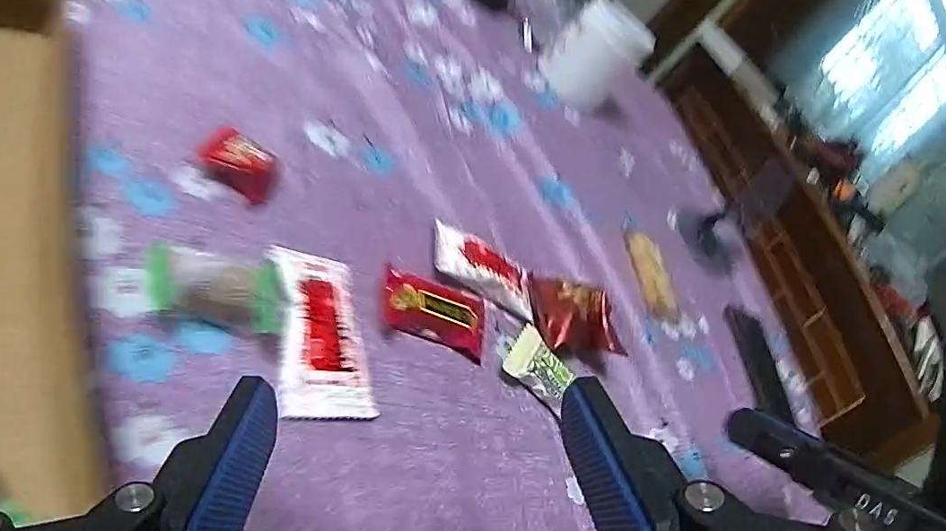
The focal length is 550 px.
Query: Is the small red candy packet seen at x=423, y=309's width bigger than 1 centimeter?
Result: Yes.
